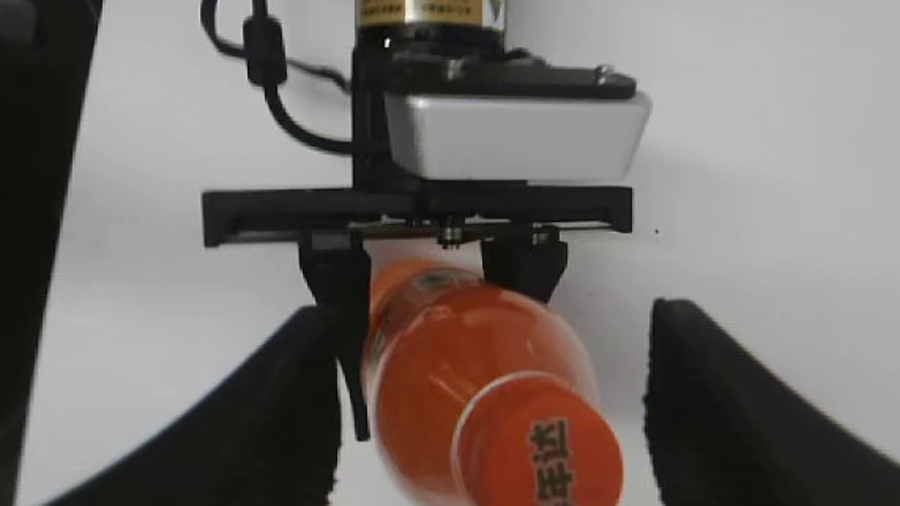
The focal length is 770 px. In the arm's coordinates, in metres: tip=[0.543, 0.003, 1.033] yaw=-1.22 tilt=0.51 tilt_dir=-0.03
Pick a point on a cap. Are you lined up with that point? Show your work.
Cap: pixel (542, 464)
Where the gripper would land: (429, 311)
Gap right in the picture ≈ 0.013 m
Gap up in the picture ≈ -0.023 m
Picture right, in the arm's axes = (cos(yaw), sin(yaw)) = (cos(-1.22), sin(-1.22)) = (0.344, -0.939)
Picture up, in the arm's axes = (-sin(yaw), cos(yaw)) = (0.939, 0.344)
Move = gap right × picture right + gap up × picture up = 0.013 × (0.344, -0.939) + (-0.023) × (0.939, 0.344) = (-0.017, -0.020) m
Target = tip + move = (0.543, 0.003) + (-0.017, -0.020) = (0.526, -0.017) m
Length of the move = √((-0.017)² + (-0.020)²) = 0.026 m
Lined up (within 0.02 m)? 0.026 ≥ 0.02, so no
